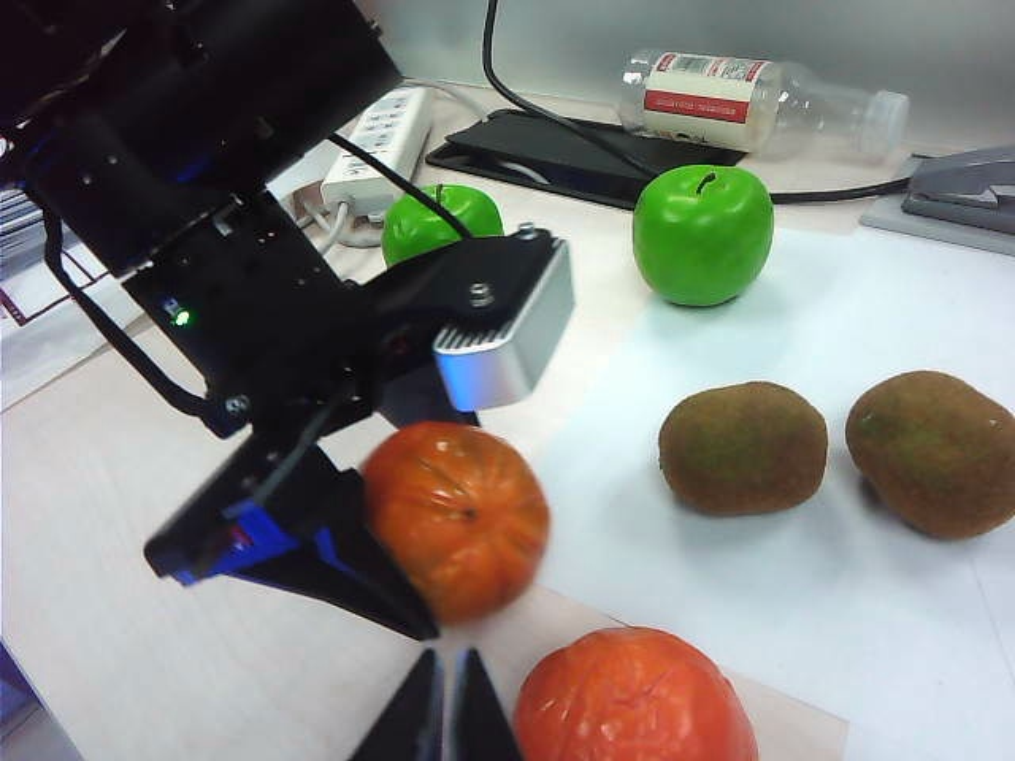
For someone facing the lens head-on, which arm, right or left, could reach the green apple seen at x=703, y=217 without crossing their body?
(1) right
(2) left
2
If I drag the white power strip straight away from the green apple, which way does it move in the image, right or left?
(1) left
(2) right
1
